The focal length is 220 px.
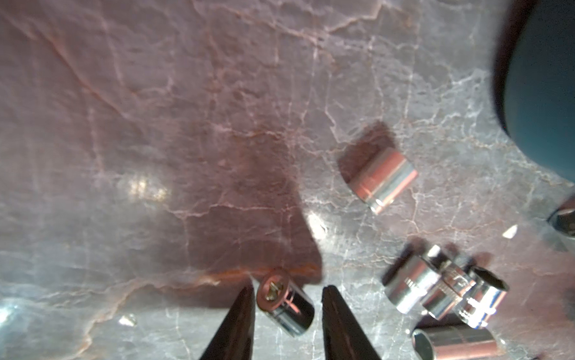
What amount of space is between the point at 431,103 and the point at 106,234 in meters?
0.125

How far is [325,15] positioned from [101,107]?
0.070 meters

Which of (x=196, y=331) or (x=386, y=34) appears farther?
(x=196, y=331)

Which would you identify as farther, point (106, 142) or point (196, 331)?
point (196, 331)

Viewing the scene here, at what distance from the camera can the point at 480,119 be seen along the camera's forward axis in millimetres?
88

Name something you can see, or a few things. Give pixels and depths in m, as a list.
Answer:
- desktop (149, 116): 0.064 m

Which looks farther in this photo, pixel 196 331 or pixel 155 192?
pixel 196 331

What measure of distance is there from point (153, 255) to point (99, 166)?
34 millimetres

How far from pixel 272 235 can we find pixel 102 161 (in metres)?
0.061

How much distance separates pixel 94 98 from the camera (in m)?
0.060

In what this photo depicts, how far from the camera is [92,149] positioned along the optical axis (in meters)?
0.064

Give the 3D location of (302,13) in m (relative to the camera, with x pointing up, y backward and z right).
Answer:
(0.046, -0.062, 0.004)

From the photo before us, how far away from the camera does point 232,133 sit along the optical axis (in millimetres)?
71

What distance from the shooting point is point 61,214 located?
6.9 cm

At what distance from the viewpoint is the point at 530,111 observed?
7.1 cm

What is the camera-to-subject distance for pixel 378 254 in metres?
0.104

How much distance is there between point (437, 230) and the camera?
10.7cm

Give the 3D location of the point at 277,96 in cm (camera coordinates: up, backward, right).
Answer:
(2.5, -6.9, -0.3)
